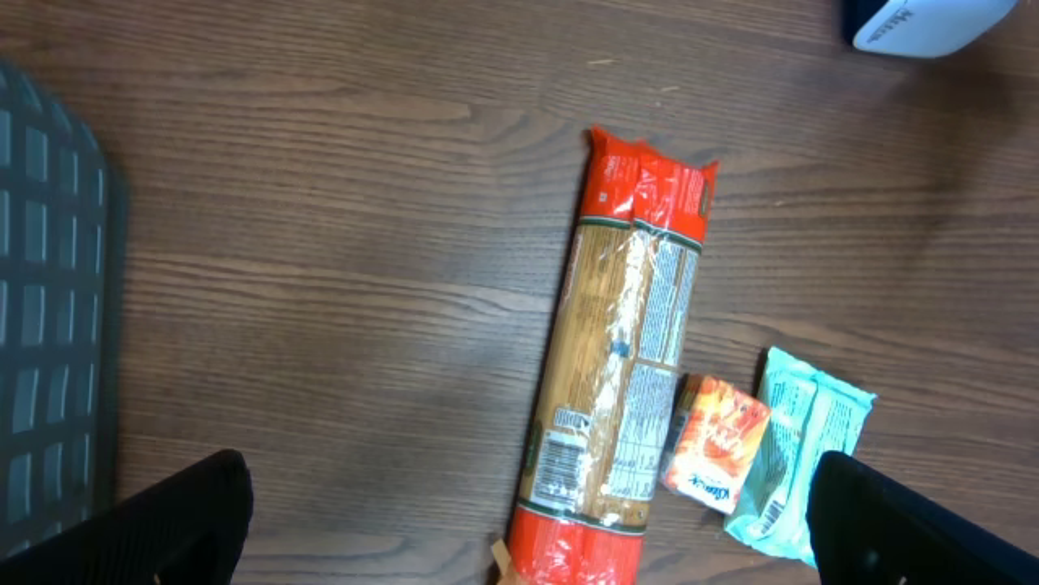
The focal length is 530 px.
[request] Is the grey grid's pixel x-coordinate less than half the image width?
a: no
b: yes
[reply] b: yes
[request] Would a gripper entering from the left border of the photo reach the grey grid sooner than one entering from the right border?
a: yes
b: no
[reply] a: yes
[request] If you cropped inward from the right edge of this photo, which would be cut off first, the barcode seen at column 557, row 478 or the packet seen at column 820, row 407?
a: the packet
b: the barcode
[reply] a: the packet
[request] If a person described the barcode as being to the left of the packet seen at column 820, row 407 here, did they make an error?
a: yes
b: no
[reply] b: no
